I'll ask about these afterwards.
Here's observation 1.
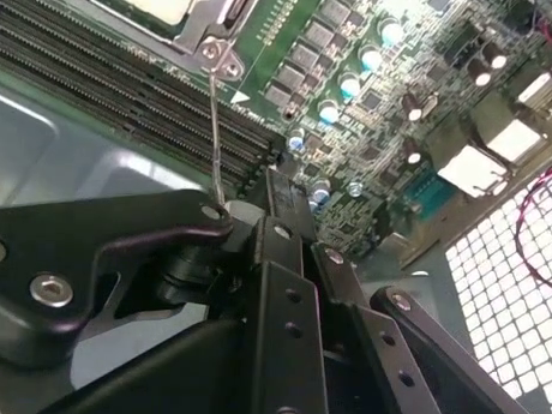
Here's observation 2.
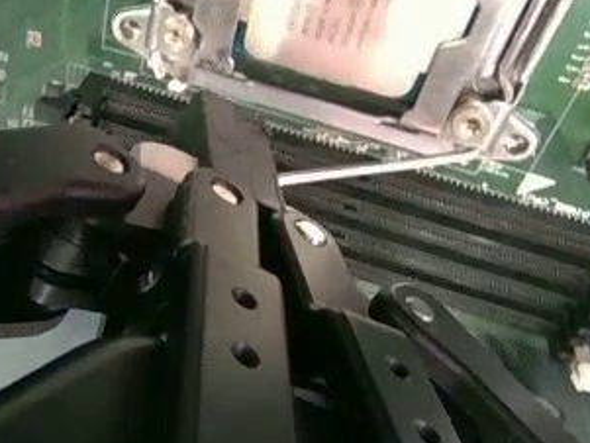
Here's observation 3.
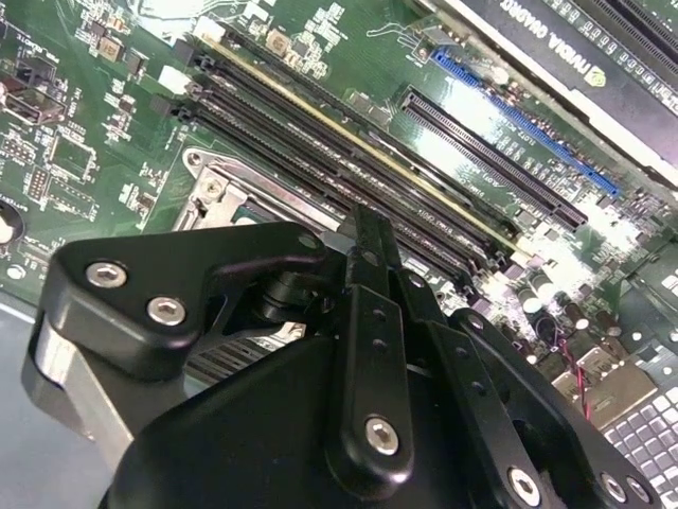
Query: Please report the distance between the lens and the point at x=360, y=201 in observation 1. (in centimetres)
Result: 25.2
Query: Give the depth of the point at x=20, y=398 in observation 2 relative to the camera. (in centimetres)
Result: 7.1
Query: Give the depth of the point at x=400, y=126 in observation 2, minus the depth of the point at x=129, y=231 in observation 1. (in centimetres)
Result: 10.0
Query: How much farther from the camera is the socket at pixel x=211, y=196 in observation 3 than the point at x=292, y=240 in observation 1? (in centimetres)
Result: 5.9
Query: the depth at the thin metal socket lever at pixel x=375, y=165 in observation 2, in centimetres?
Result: 19.7
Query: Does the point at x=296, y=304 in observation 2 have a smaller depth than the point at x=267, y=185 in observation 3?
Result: Yes.
